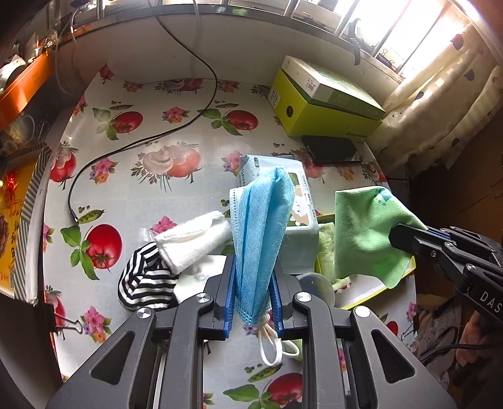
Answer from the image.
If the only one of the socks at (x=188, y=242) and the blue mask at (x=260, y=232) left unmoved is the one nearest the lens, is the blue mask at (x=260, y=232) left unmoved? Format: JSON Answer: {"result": "yes"}
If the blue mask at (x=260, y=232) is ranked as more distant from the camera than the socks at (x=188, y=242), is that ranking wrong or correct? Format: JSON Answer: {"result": "wrong"}
